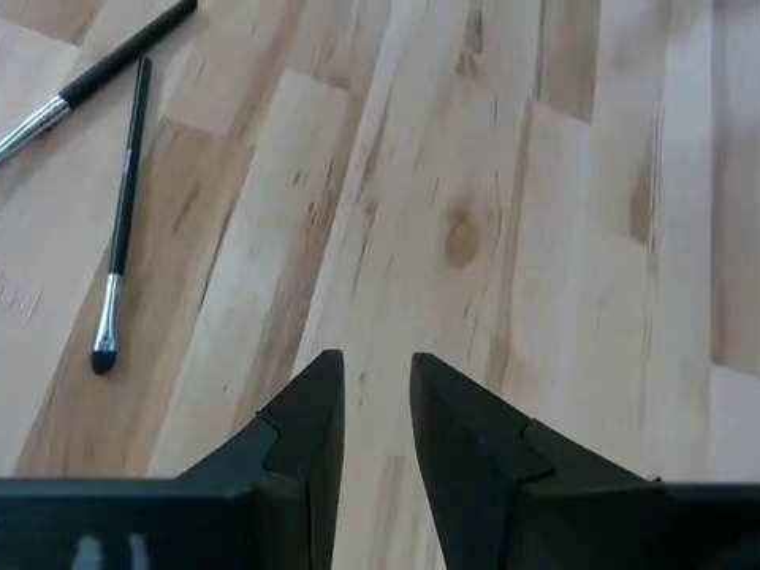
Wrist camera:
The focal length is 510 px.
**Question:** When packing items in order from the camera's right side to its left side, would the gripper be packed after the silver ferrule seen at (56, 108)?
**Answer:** no

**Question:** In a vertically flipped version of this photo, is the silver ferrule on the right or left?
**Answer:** left

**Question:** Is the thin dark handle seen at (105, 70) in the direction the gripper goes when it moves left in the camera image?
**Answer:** yes

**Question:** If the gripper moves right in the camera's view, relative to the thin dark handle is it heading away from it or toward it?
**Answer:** away from it

